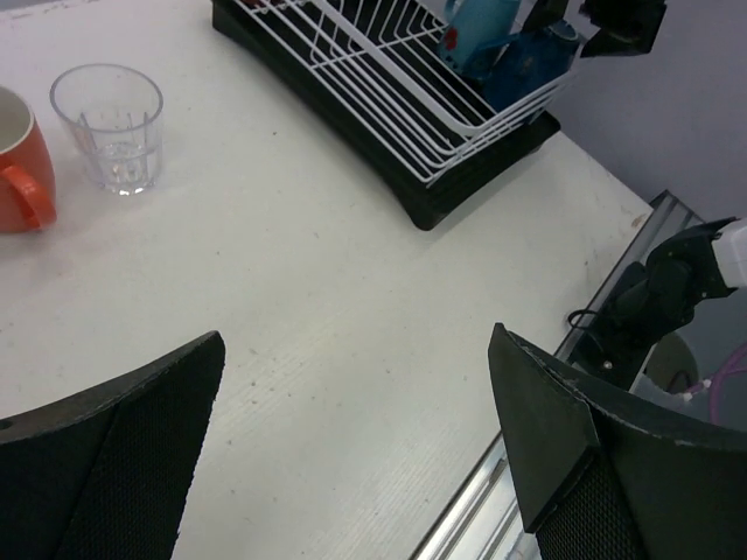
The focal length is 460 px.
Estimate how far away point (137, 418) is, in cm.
10.1
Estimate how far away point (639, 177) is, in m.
0.74
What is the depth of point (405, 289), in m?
0.48
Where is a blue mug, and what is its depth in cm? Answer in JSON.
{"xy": [481, 22], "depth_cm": 56.0}
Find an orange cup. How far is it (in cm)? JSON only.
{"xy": [27, 175], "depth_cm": 32.6}
